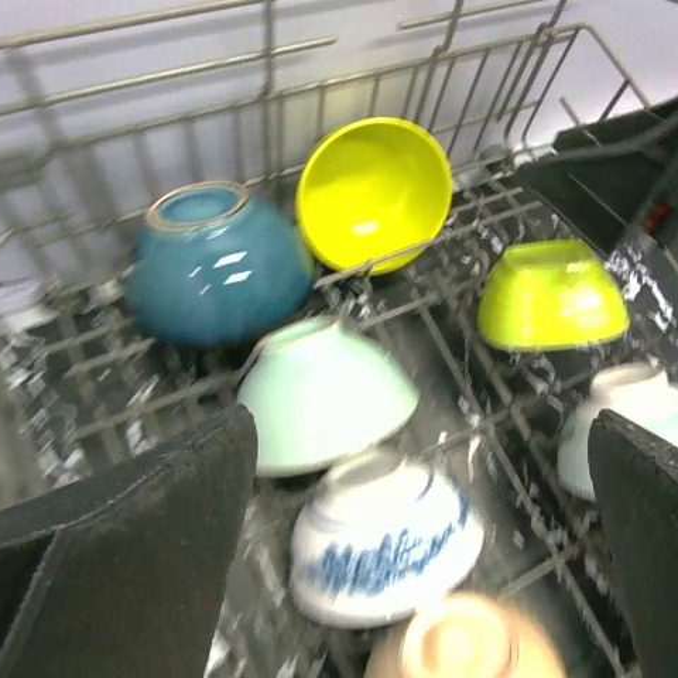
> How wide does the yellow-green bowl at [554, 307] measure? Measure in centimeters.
9.3
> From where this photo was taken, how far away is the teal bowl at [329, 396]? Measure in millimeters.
348
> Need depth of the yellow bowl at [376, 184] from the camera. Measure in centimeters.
46.9
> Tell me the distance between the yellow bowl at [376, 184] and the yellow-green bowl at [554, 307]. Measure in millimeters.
172
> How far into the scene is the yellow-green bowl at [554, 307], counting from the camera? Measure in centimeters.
39.8
